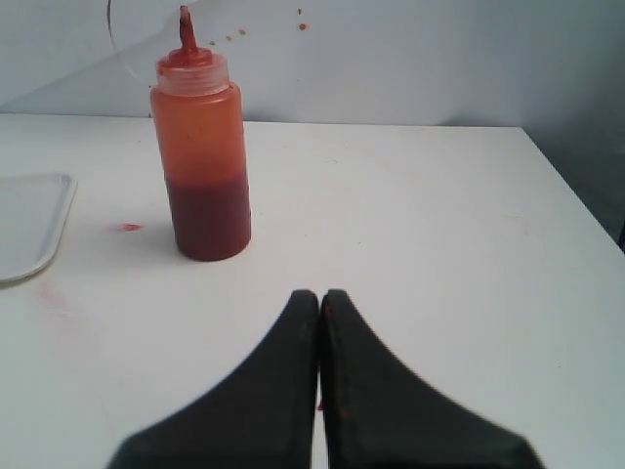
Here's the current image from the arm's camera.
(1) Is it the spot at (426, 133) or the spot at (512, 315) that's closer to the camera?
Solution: The spot at (512, 315) is nearer.
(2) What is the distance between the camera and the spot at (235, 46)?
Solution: Its depth is about 68.1 cm.
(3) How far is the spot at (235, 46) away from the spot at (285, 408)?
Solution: Roughly 67.7 cm in a straight line.
